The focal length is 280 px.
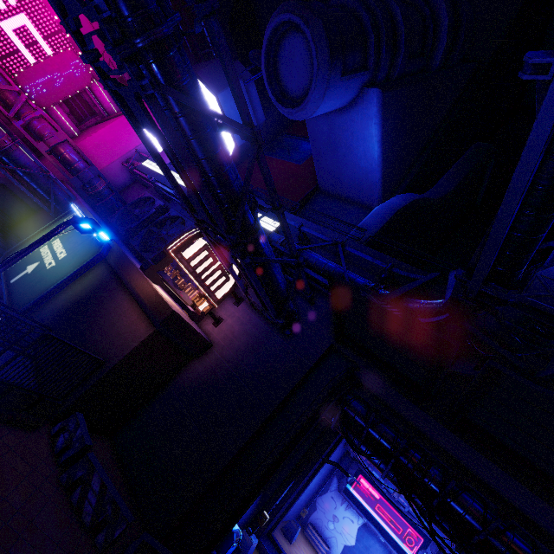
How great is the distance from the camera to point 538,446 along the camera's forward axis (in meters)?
7.06

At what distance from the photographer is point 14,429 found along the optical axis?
8.55m

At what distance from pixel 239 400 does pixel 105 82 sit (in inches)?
441

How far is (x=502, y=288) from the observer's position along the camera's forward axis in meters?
5.52

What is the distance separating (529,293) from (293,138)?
3787 cm

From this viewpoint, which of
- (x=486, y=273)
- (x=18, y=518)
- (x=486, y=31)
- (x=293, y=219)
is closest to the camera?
(x=486, y=273)

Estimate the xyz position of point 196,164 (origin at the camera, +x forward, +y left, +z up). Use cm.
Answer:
(764, 221, 312)

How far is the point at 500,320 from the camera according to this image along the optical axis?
6.08 meters

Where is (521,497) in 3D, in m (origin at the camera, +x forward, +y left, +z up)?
(8.45, -7.46, -6.72)

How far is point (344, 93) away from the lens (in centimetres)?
1750

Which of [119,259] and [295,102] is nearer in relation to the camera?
[119,259]

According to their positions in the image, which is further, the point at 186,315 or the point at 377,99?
the point at 377,99

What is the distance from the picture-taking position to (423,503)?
11789mm

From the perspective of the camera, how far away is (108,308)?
12859mm

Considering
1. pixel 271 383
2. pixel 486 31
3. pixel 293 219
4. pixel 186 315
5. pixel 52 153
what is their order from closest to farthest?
pixel 271 383, pixel 186 315, pixel 293 219, pixel 52 153, pixel 486 31

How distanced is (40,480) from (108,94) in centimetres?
3364

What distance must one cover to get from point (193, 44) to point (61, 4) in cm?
4209

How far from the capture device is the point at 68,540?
7.29 meters

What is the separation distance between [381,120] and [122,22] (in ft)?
61.4

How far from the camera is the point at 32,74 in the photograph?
934 inches

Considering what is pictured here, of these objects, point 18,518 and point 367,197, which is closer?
point 18,518

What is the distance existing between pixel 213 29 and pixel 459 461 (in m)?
15.3

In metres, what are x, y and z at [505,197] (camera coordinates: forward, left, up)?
(4.19, -3.46, 1.20)
